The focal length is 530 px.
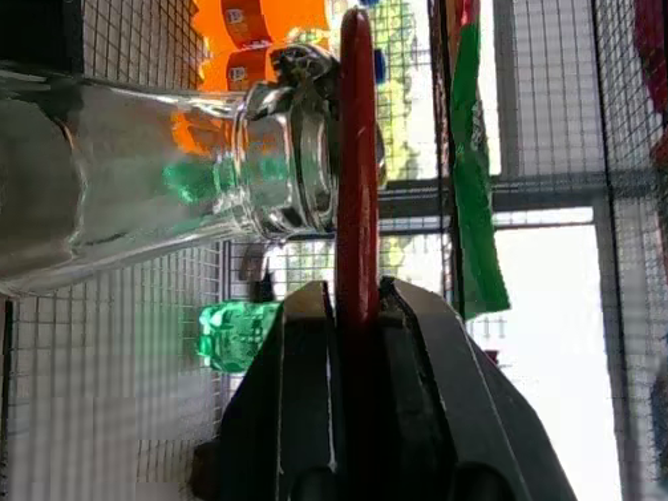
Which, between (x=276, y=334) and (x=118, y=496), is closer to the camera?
(x=276, y=334)

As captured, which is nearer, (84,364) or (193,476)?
(84,364)

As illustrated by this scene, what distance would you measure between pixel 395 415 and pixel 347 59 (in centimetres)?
6.0

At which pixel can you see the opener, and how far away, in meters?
(353, 196), 0.082 meters

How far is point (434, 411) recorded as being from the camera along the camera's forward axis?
6.2 cm

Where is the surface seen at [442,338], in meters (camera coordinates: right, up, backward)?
(0.014, -0.012, -0.071)

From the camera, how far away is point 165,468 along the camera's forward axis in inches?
14.93

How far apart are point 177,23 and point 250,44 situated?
0.061m

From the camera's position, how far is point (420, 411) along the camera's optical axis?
6.2cm

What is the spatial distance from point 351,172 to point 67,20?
84 mm

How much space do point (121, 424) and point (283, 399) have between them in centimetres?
30.7

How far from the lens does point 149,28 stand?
368 millimetres

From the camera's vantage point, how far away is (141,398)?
350 mm

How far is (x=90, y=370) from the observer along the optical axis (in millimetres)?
295

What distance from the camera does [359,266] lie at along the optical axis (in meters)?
0.078

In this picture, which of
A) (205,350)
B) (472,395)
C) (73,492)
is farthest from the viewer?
(205,350)

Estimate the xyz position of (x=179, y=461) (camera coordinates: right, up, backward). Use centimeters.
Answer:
(-12.0, -16.5, -40.3)

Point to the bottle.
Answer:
(120, 182)

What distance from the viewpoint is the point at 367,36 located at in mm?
93
